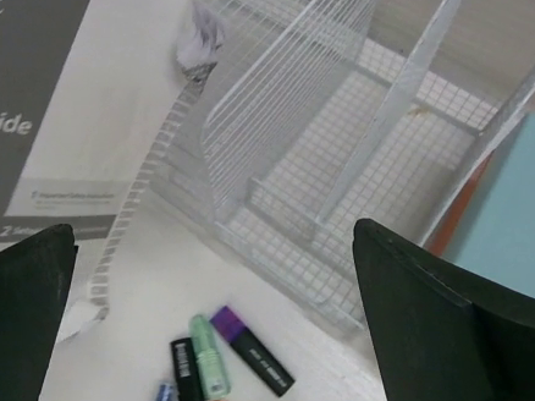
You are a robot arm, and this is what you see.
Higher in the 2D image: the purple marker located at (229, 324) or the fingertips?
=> the fingertips
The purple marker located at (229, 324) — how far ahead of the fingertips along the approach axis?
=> approximately 11.9 centimetres
